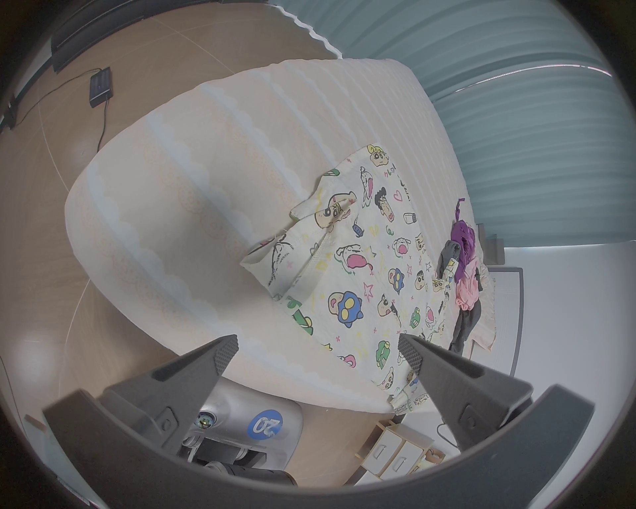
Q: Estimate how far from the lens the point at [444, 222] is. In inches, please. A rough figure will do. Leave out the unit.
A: 19
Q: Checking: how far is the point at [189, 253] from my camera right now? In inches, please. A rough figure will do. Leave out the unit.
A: 5
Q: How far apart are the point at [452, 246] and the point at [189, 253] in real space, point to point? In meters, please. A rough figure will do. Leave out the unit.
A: 0.67
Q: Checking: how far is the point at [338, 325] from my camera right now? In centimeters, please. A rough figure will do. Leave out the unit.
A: 19
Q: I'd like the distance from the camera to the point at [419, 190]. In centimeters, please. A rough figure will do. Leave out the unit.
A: 38
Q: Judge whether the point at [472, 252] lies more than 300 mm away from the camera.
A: Yes.
